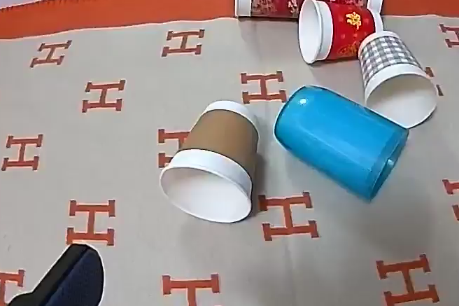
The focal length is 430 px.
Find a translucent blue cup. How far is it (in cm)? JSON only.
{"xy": [329, 131], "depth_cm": 36.2}
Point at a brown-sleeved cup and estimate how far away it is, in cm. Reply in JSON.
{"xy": [224, 137], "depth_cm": 34.7}
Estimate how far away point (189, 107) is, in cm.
44.5
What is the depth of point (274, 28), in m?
0.527
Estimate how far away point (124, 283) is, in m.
0.328
